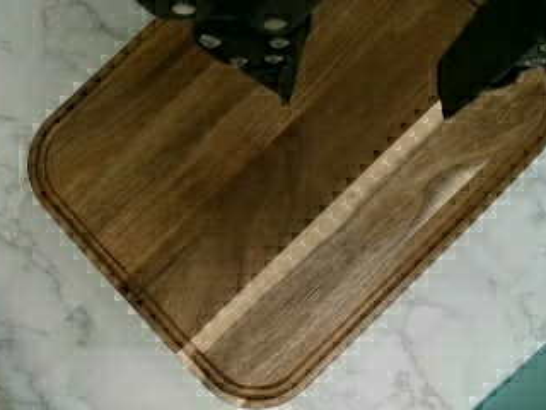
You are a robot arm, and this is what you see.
What is the distance between the camera and the board located at (x=270, y=222) (inches)? Answer: 17.0 in.
What depth does the camera see the spot at pixel (x=185, y=142) at (inches)? Answer: 17.5 in.
Estimate how far from the lens the spot at pixel (x=290, y=320) is. (in inches) Answer: 16.5 in.
